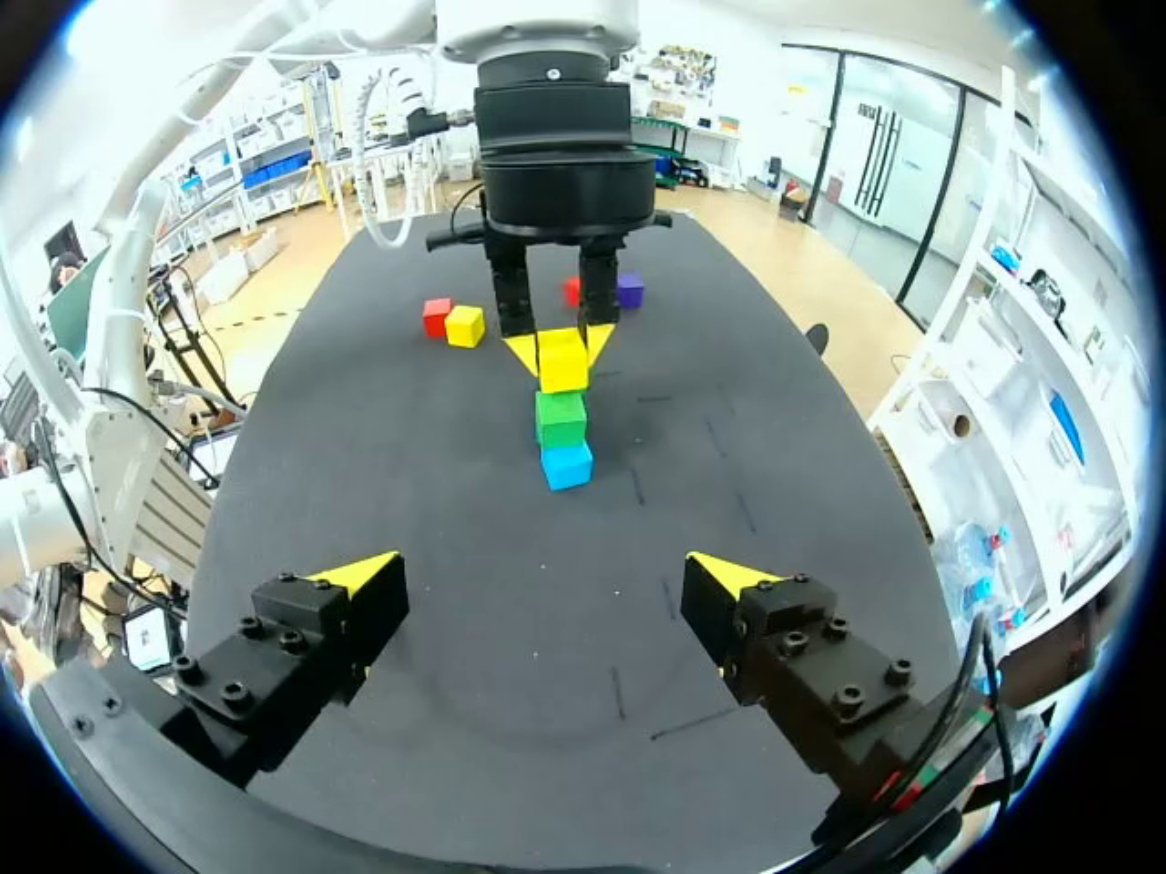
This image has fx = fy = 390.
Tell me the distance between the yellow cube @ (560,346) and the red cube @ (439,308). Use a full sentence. Measured in 3D, the distance from the yellow cube @ (560,346) to the red cube @ (439,308) is 19.5 centimeters.
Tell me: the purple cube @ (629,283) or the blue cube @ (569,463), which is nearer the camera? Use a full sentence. Between the purple cube @ (629,283) and the blue cube @ (569,463), the one closer to the camera is the blue cube.
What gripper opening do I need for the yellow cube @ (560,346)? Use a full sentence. Side to side, the width of the yellow cube @ (560,346) is about 3.0 centimeters.
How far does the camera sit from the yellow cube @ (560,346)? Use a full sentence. From where the picture was taken, the yellow cube @ (560,346) is about 24.7 centimeters away.
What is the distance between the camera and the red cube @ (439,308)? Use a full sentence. From the viewpoint of this photo, the red cube @ (439,308) is 37.9 centimeters away.
